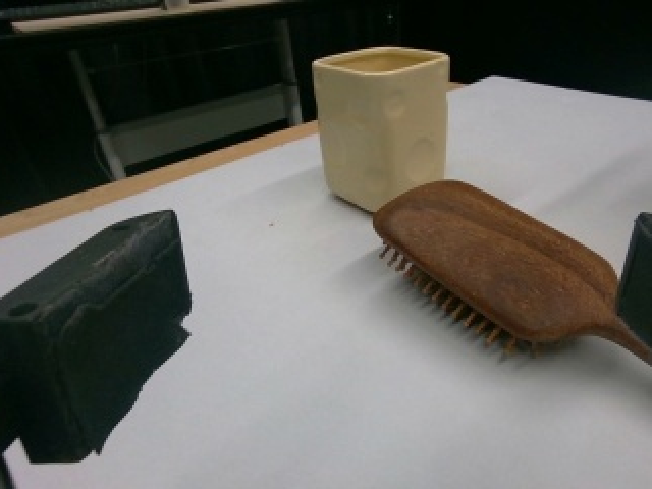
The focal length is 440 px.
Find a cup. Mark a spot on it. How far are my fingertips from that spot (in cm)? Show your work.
Where the fingertips would meet: pixel (392, 225), depth ≈ 10.8 cm
Cup: pixel (379, 86), depth ≈ 28.7 cm
Ahead = object depth − fingertip depth = 28.7 − 10.8 = 17.9 cm
Right of the fingertips ≈ 0.0 cm
Down from the fingertips ≈ -9.8 cm
Total distance = √(ahead² + right² + down²) = √(17.9² + 0.0² + (-9.8)²) = 20.4 cm
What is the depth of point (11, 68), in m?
1.27
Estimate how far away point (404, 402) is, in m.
0.21
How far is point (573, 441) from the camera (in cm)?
18.5
